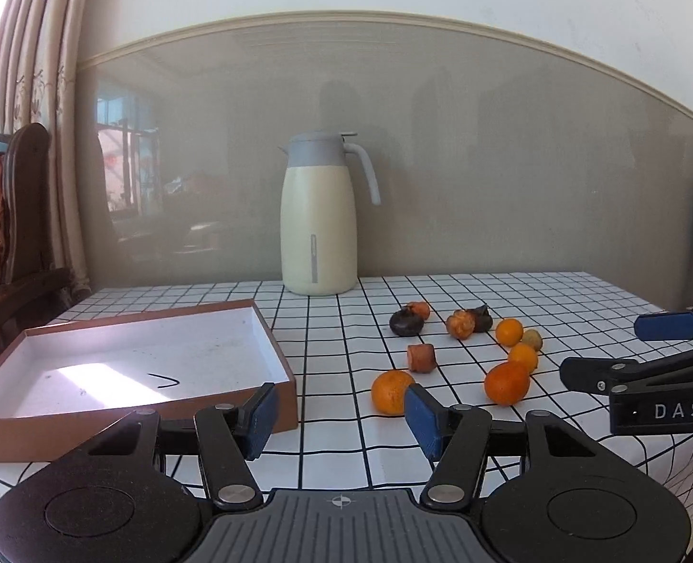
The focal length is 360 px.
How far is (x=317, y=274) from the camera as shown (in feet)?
1.926

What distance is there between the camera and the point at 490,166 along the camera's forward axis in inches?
27.58

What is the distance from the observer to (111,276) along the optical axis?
0.702 meters

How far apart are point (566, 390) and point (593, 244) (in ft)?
2.127

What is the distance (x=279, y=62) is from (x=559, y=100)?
25.26 inches

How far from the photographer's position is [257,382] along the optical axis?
13.24 inches

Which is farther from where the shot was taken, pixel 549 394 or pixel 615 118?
pixel 615 118

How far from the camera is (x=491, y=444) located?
8.6 cm

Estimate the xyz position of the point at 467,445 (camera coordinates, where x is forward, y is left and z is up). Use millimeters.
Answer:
(77, -30, -39)

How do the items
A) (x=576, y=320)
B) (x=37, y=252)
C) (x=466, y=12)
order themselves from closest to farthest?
(x=576, y=320), (x=37, y=252), (x=466, y=12)

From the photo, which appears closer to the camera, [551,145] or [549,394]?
[549,394]

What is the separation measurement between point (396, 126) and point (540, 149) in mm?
345

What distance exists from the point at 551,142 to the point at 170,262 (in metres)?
0.903

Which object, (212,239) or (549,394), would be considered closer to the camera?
(549,394)

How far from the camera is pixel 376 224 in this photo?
28.25 inches

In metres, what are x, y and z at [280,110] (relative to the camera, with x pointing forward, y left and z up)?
(0.647, 0.129, 0.343)

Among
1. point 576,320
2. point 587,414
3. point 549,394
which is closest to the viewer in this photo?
point 587,414

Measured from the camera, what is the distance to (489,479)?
0.207 meters

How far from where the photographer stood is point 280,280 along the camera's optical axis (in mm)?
701

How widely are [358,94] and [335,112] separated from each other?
0.061 meters

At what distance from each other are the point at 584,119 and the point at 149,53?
1025 millimetres

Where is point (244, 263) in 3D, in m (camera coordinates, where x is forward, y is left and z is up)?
(0.719, 0.211, 0.039)

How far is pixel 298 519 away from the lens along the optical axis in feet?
0.169
